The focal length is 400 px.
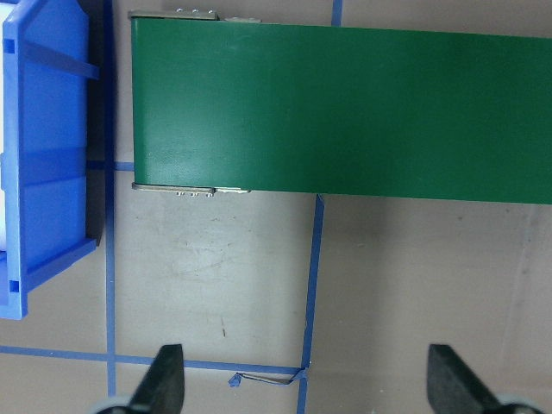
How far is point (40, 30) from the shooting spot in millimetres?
326

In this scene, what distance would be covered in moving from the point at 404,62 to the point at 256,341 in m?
0.350

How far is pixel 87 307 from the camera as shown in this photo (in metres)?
0.483

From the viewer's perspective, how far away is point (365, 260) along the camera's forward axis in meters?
0.467

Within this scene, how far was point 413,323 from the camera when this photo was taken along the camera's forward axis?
480 mm

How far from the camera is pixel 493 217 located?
455mm

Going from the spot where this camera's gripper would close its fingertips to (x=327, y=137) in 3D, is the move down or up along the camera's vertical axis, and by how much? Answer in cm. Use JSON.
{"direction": "up", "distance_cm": 12.4}

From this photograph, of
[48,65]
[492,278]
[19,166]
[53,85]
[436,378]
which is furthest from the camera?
[492,278]

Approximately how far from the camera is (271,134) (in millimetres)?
374

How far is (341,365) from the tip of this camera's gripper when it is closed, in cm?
36.4

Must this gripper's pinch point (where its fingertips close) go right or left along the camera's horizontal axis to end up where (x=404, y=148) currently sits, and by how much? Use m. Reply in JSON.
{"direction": "right", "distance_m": 0.105}

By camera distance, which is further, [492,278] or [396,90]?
[492,278]

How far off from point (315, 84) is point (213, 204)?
0.179 meters

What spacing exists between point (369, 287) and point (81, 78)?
388 millimetres

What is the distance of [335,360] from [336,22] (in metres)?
0.387

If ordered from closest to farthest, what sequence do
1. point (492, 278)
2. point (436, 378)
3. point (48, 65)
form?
point (436, 378), point (48, 65), point (492, 278)

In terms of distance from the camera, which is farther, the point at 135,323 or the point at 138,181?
the point at 135,323

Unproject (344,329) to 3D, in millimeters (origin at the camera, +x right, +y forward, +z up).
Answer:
(80, 483, -145)

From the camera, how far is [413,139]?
37.3 cm

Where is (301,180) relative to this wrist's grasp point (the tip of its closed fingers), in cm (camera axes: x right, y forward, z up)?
(1.0, 22.0, 8.4)

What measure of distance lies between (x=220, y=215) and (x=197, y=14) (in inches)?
8.20

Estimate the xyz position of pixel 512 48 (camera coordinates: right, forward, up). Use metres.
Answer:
(0.211, 0.358, 0.144)

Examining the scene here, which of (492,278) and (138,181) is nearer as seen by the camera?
(138,181)

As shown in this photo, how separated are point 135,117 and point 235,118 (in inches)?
3.65

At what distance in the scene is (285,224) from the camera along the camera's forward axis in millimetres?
460

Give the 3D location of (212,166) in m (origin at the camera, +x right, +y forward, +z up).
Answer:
(-0.062, 0.379, 0.040)

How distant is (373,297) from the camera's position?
0.475m
